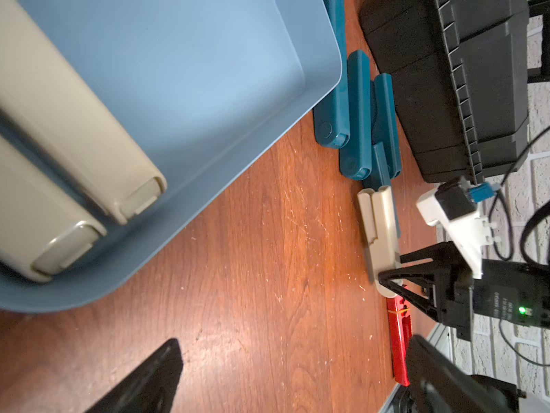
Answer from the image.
The side-to-side move that centers the gripper on the plain cream bar at (55, 92) is 0.09 meters left.
The gripper's vertical error to the plain cream bar at (55, 92), expressed in its own frame, is 0.09 meters up.
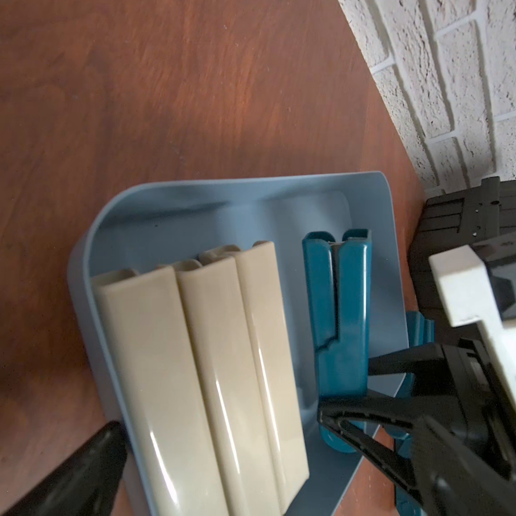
The side-to-side move that centers the gripper on the light blue storage box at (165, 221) is 0.05 meters left.
The gripper's vertical error to the light blue storage box, expressed in its own frame, is 0.04 meters up.
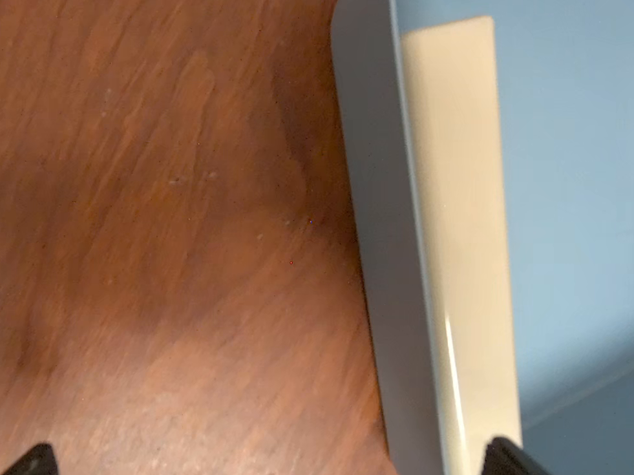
The side-to-side move that centers the gripper on the plain cream bar at (450, 52) is 0.04 meters right.
The gripper's vertical error to the plain cream bar at (450, 52), expressed in its own frame, is 0.07 meters up.
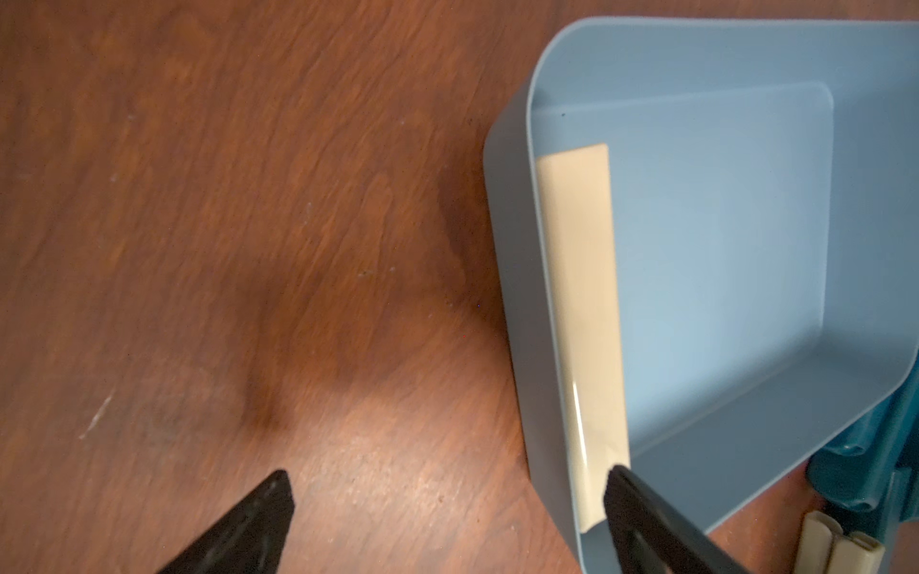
The side-to-side move that centers the gripper on the light blue storage box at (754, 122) is 0.17 meters right.
The gripper's vertical error to the light blue storage box, expressed in its own frame, is 0.09 meters up.
